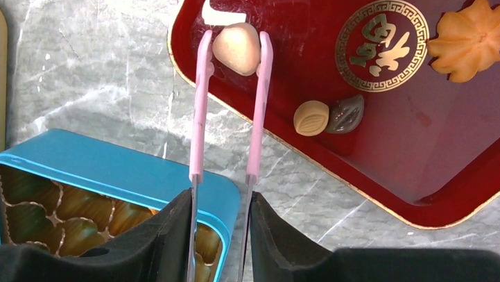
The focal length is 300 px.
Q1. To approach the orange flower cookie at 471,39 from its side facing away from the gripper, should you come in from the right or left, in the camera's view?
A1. Right.

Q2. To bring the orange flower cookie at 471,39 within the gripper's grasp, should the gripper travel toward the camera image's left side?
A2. No.

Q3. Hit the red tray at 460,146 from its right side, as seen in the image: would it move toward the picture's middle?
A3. Yes.

